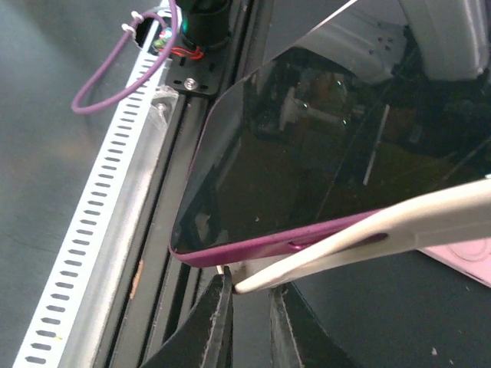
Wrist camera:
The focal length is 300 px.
how far do I still have to push forward to be even with the pink phone case seen at (469,257)
A) 5.0 centimetres
B) 12.1 centimetres
C) 7.8 centimetres
D) 19.0 centimetres
D)
The slotted white strip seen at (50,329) — how far ahead of the fingertips along the approach axis?
A) 11.9 centimetres
B) 40.9 centimetres
C) 27.1 centimetres
D) 18.0 centimetres
A)
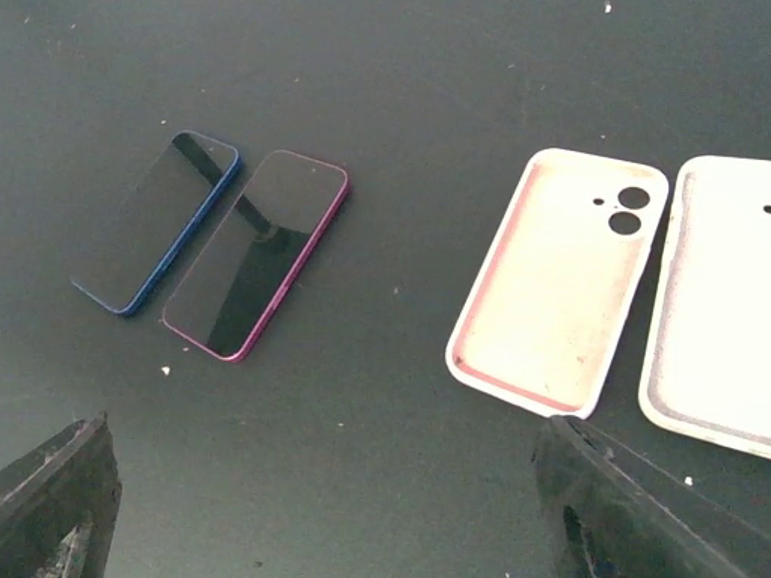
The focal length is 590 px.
how far do I still have to push forward to be even with the beige case seen at (545,313)
A) 19.4 centimetres
B) 12.4 centimetres
A)
The phone seen at (236,282) — how far ahead of the fingertips along the approach axis?
A) 12.1 centimetres
B) 55.6 centimetres
C) 26.0 centimetres
D) 5.7 centimetres
C)
